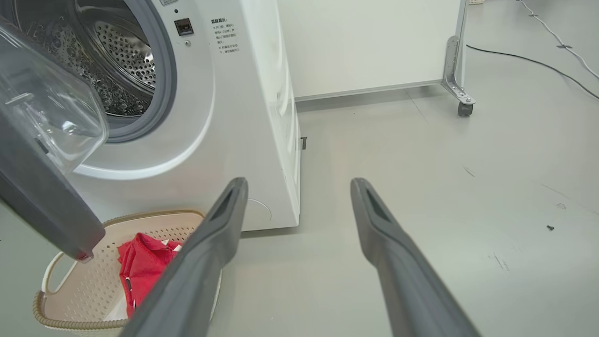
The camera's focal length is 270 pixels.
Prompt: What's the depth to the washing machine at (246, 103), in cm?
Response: ~41.9 cm

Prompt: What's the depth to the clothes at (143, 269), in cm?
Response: ~45.2 cm

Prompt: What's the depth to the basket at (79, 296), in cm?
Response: ~45.2 cm

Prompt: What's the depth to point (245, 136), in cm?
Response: ~45.6 cm

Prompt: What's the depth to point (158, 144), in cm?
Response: ~48.2 cm

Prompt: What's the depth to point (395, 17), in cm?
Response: ~87.8 cm

